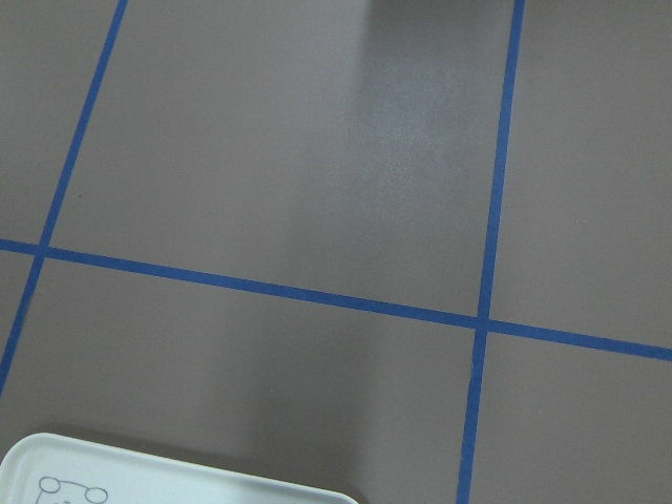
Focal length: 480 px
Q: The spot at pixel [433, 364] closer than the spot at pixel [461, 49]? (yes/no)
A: yes
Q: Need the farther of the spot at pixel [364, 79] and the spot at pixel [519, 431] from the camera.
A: Comparing how far the spot at pixel [364, 79] and the spot at pixel [519, 431] are from the camera, the farther is the spot at pixel [364, 79].
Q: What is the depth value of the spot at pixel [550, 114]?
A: The range from the camera to the spot at pixel [550, 114] is 18.0 inches.
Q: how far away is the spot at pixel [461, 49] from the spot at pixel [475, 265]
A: In the real scene, the spot at pixel [475, 265] and the spot at pixel [461, 49] are separated by 8.5 inches, point to point.
